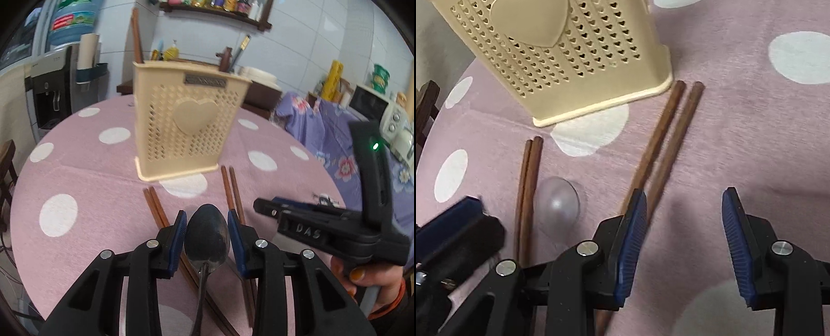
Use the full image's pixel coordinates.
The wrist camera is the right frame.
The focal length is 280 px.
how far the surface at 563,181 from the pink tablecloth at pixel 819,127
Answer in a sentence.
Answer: The distance from the surface at 563,181 to the pink tablecloth at pixel 819,127 is 17.1 cm.
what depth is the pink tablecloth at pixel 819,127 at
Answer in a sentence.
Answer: The pink tablecloth at pixel 819,127 appears at a camera distance of 13.8 cm.
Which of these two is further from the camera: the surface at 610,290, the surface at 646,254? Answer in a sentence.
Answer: Of the surface at 610,290 and the surface at 646,254, the one with the larger depth is the surface at 646,254.
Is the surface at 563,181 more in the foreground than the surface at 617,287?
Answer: Nope.
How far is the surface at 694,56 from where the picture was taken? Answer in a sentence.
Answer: As far as I can tell, the surface at 694,56 is 21.3 cm from the camera.
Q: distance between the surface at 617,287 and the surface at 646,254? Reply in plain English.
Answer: Straight-line distance, the surface at 617,287 to the surface at 646,254: 7.7 cm.
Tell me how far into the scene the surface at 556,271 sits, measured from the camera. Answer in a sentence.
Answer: From the lens, the surface at 556,271 is about 7.8 cm away.
